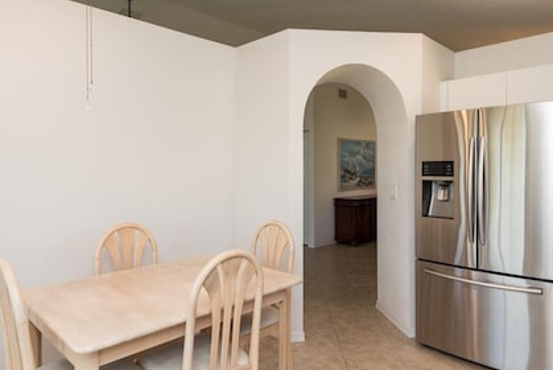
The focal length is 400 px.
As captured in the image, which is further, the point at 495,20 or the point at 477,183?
the point at 495,20

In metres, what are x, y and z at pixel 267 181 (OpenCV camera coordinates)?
(-0.08, -0.03, 3.36)

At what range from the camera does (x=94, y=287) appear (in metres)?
2.06

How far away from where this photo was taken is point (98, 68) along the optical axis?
272cm

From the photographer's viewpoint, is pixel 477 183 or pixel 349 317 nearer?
pixel 477 183

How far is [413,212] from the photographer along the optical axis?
322cm

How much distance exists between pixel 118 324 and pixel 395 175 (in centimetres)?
258

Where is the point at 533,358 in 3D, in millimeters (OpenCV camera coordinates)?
(1616, 1088, 2530)

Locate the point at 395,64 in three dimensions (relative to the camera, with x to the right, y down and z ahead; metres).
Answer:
(0.97, -0.99, 3.22)

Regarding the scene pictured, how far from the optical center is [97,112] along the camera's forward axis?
2.73 metres

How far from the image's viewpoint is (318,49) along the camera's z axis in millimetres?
3165

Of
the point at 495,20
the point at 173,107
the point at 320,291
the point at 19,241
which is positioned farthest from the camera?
the point at 320,291

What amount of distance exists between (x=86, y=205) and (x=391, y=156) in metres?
2.49

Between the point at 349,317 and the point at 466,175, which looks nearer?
the point at 466,175

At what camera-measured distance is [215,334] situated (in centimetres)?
171

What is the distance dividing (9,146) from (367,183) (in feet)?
20.9

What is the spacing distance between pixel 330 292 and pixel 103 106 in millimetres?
2998

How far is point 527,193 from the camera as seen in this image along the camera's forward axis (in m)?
2.51

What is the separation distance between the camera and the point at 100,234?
9.12 feet

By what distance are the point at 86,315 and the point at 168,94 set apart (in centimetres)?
192

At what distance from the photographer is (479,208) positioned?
2677 millimetres

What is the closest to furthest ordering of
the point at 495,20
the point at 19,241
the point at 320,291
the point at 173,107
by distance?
the point at 19,241 < the point at 173,107 < the point at 495,20 < the point at 320,291

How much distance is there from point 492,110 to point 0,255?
127 inches
